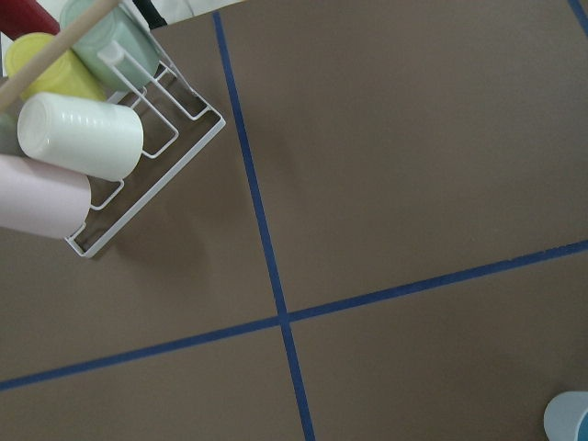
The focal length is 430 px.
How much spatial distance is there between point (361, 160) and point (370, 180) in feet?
0.083

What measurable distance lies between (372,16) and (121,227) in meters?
0.384

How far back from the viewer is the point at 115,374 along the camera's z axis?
1.504 ft

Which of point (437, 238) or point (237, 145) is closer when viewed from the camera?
point (437, 238)

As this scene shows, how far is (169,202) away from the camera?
0.492m

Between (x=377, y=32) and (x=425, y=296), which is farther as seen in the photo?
(x=377, y=32)

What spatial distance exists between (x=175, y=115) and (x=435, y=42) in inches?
12.30

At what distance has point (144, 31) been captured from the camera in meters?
0.405

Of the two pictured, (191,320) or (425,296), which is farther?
(191,320)

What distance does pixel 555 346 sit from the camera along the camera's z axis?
402mm

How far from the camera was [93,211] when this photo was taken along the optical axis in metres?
0.502

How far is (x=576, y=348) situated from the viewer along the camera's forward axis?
0.399 m

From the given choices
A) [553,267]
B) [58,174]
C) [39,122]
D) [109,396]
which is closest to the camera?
[39,122]

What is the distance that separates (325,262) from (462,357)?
0.530ft

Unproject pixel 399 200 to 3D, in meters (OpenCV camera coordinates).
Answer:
(0.111, -0.024, 0.454)

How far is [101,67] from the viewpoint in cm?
38.4

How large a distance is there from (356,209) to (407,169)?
7.1 centimetres

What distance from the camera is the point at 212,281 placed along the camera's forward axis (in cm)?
46.4

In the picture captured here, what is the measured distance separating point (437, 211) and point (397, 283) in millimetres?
86

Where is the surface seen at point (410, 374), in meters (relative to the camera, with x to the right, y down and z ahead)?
(0.113, 0.148, 0.416)

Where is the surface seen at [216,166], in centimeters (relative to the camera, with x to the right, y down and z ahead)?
(-9.0, -6.5, 49.3)

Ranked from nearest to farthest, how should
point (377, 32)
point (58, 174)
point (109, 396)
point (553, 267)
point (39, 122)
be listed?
point (39, 122), point (58, 174), point (553, 267), point (109, 396), point (377, 32)

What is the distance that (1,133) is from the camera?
363 millimetres
